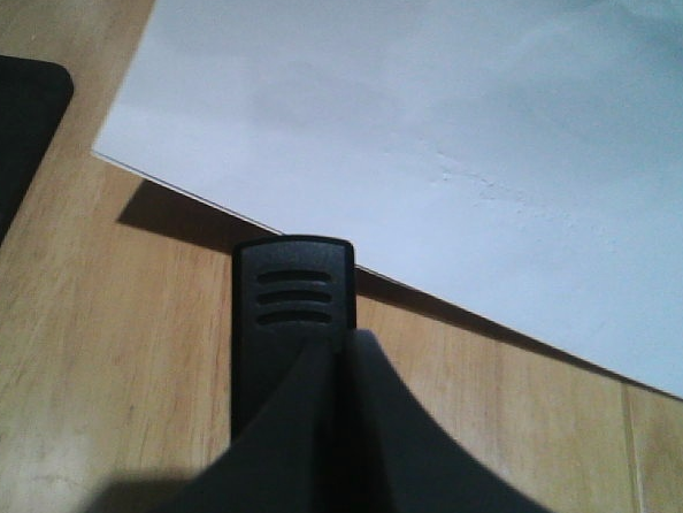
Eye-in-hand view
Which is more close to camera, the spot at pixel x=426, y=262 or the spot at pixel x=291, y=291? the spot at pixel x=291, y=291
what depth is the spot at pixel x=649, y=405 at 21.5 cm
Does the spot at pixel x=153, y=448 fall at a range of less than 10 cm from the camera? nope
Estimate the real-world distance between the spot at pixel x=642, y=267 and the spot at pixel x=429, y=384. 10.3 cm
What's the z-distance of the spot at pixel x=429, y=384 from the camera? 21.8 cm
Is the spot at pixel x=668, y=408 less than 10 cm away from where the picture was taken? nope
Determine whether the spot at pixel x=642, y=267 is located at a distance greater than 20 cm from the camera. yep
